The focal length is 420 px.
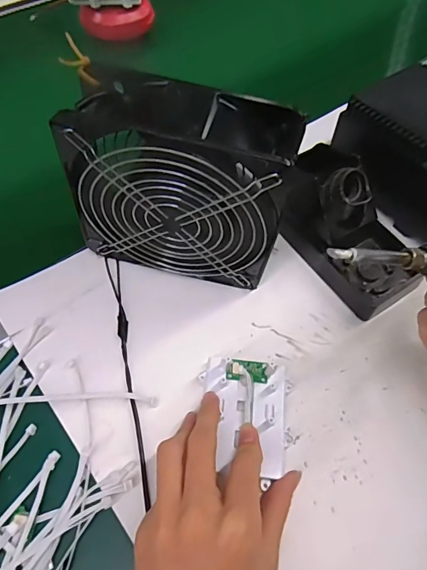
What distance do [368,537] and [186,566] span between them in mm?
136

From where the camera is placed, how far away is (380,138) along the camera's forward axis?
0.380 meters

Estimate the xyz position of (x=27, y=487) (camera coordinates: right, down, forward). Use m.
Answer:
(-0.122, 0.132, 0.277)

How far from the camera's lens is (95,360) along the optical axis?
323 mm

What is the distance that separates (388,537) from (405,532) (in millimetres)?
12

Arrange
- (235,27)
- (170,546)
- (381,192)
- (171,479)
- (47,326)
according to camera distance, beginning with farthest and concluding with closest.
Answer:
(235,27) → (381,192) → (47,326) → (171,479) → (170,546)

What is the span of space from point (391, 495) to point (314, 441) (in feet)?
0.198

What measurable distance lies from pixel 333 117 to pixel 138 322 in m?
0.266

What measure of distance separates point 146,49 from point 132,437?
0.907 metres

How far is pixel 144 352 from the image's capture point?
332 mm

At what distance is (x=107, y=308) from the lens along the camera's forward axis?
346 millimetres

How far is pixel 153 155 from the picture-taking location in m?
0.252

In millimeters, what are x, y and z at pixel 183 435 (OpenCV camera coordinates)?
(-19, 94, 264)

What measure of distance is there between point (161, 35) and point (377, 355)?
0.900 meters

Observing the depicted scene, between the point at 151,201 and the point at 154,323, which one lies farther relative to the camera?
the point at 154,323

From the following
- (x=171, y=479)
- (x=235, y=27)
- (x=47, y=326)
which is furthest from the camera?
(x=235, y=27)

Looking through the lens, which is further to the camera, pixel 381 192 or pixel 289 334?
pixel 381 192

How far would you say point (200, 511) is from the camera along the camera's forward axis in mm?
218

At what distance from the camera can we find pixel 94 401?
1.011 ft

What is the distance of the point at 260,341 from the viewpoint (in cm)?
34.5

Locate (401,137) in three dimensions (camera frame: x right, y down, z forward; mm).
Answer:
(160, -126, 361)

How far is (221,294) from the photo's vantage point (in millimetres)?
367
